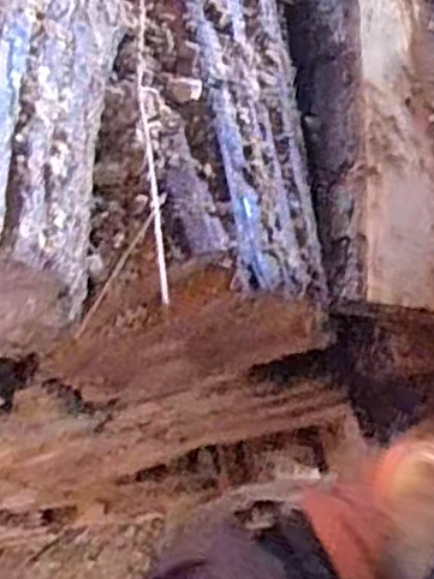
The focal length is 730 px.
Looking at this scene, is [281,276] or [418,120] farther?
[418,120]

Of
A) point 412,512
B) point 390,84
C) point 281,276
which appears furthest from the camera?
point 390,84

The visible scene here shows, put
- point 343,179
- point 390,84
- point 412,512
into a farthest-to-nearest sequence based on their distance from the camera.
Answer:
point 390,84 > point 343,179 > point 412,512

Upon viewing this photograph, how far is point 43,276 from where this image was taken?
358 millimetres

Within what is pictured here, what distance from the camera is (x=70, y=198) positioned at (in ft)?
1.225

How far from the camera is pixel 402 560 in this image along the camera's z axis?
0.371m

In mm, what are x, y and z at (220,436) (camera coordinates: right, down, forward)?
(4, 117, 610)

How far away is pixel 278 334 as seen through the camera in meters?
0.447

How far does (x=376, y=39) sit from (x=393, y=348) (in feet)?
0.901

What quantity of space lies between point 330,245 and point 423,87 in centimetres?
17.6

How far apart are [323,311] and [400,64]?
0.235 m

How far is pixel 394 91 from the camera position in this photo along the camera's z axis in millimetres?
529

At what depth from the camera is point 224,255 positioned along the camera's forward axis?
40.4cm

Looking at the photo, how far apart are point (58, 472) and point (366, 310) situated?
0.371 m

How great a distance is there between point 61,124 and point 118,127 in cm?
7.0

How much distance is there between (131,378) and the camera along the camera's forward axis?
1.651 ft

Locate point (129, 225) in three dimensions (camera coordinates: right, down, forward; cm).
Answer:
(-5.1, -3.8, 42.4)

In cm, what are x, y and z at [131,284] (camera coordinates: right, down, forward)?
(-4.8, -0.4, 41.2)

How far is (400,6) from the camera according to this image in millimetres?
595

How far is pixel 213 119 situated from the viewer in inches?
18.12

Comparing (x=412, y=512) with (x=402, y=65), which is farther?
(x=402, y=65)

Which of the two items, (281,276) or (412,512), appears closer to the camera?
(412,512)

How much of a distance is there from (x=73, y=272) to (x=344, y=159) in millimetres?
210
